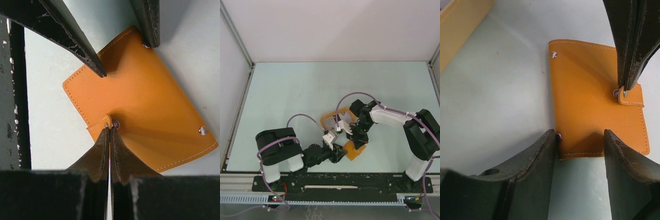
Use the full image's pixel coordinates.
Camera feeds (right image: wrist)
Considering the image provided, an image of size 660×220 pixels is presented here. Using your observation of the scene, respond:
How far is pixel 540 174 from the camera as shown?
92 millimetres

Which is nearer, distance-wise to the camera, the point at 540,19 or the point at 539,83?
the point at 539,83

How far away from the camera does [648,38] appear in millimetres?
97

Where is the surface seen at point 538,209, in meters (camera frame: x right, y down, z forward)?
(-0.005, 0.043, 0.087)

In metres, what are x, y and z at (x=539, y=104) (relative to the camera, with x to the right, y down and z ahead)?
(-0.008, -0.004, 0.164)

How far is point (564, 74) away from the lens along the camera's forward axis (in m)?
0.164

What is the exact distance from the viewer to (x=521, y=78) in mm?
170

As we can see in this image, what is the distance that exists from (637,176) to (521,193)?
3.7cm

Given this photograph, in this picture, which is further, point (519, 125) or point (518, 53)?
point (518, 53)

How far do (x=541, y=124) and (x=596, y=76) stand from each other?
63 mm

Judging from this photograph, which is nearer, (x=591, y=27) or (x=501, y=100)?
(x=501, y=100)

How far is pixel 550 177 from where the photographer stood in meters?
0.118

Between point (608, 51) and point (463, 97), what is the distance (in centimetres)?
12.7

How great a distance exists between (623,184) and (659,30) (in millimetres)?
74

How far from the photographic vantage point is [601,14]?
0.735ft

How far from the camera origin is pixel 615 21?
0.333ft

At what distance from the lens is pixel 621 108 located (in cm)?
16.1
